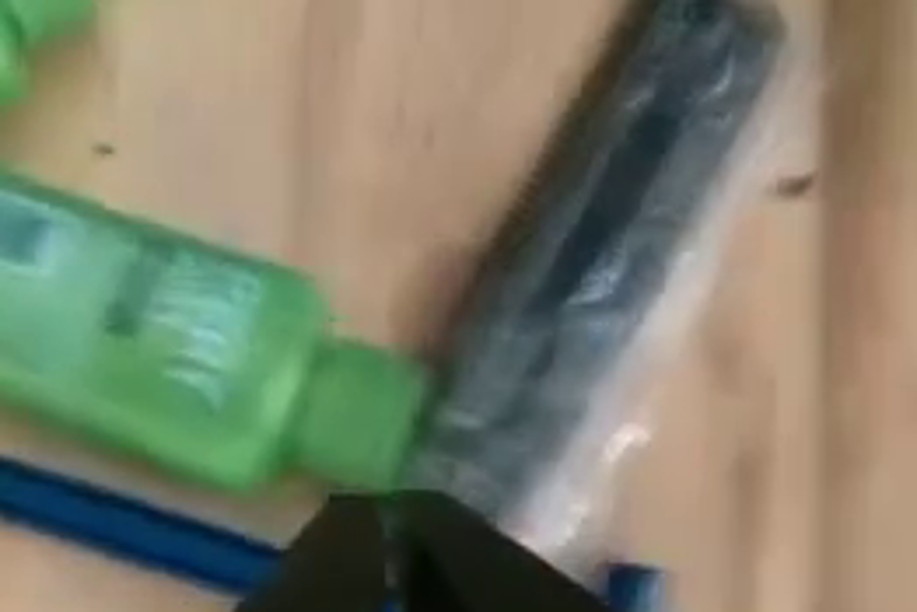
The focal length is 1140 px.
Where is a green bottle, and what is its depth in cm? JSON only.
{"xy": [99, 319], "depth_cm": 17.4}
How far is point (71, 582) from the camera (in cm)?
19.2
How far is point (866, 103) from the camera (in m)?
0.222
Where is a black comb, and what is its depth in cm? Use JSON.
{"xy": [589, 232], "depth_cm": 20.4}
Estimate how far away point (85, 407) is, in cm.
17.3
